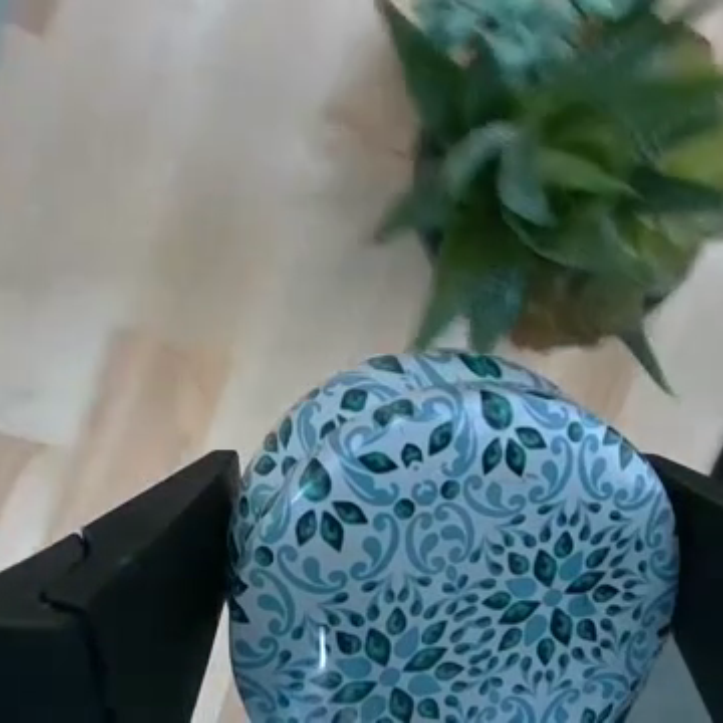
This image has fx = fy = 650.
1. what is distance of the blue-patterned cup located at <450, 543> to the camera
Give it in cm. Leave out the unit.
7.8
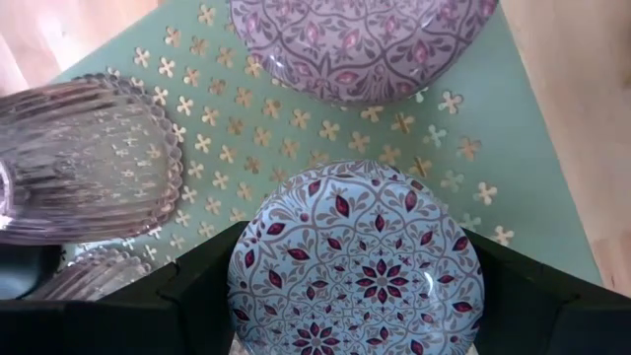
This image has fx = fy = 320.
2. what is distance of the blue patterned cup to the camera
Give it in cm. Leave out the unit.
7.4
